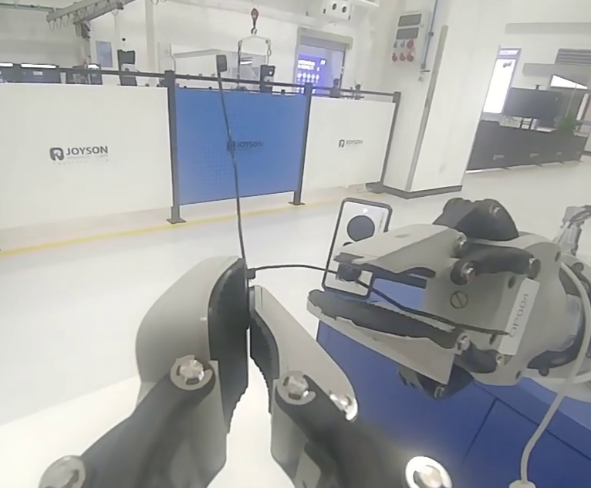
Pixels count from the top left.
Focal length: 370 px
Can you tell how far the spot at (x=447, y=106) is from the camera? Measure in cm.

The depth is 443 cm.

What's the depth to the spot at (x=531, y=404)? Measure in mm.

Depth: 421 mm.

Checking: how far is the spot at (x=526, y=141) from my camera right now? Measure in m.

Roughly 6.14 m.

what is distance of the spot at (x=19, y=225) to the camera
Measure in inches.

It's about 97 in away.

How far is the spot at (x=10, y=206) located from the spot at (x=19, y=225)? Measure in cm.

Roughly 15 cm.

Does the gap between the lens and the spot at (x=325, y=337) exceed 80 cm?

no

